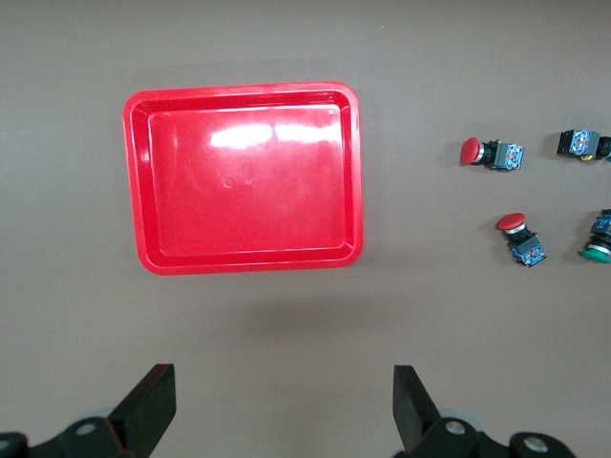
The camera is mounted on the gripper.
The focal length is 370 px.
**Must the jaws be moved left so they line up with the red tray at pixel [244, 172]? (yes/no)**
Yes

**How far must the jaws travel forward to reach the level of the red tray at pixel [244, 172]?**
0.399m

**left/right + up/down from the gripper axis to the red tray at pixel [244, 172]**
Left: 0.085m; up: 0.118m

